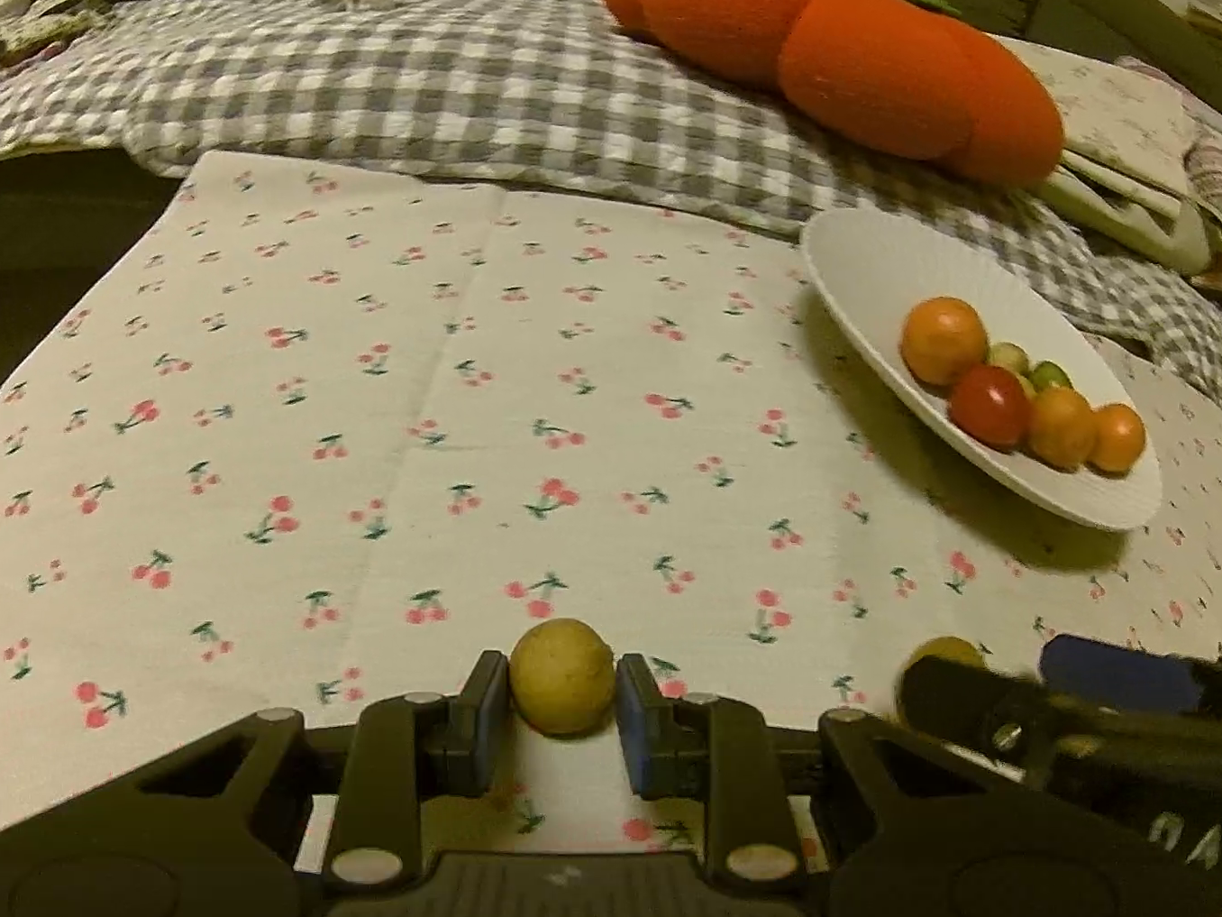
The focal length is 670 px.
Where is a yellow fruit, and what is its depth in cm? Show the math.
Location: (560, 663)
Opposite edges: (561, 618), (561, 735)
Apparent span = 735 - 618 = 117 px
True span ≈ 2.6 cm
Distance = focal length · true span / apparent span = 670 · 2.6 / 117 = 14.9 cm
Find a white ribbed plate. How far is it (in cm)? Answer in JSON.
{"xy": [875, 264], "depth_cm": 28.9}
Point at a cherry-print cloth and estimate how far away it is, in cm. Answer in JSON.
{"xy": [354, 427], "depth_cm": 21.3}
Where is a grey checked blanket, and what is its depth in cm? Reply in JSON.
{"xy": [484, 77], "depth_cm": 31.8}
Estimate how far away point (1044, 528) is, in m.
0.229
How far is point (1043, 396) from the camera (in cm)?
23.2
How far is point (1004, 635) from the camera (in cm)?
19.6
